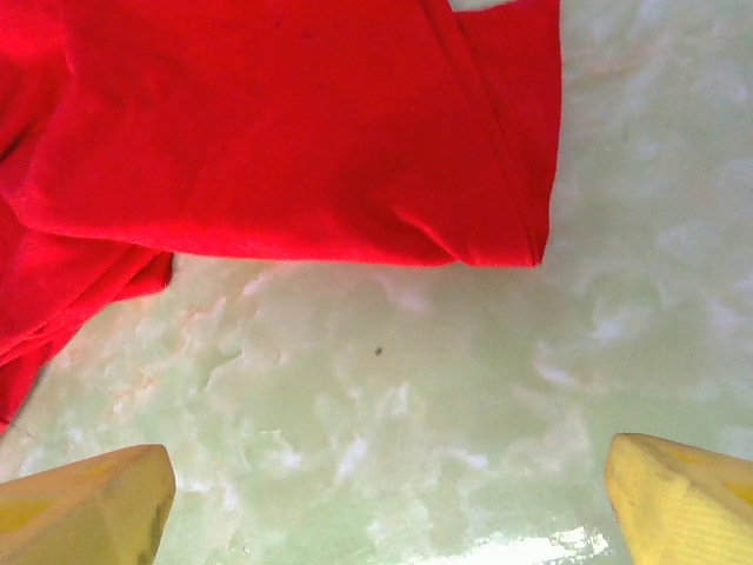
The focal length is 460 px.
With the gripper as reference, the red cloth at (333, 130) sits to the left.
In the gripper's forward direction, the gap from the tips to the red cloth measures 13.3 cm.
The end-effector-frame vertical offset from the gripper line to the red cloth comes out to 5.0 cm up.
